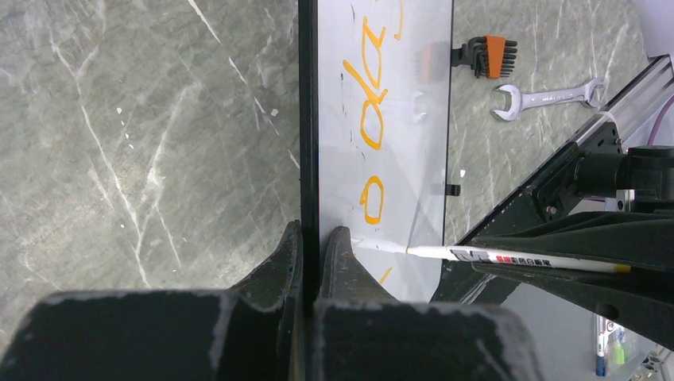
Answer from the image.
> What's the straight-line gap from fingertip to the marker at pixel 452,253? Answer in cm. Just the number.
12.4
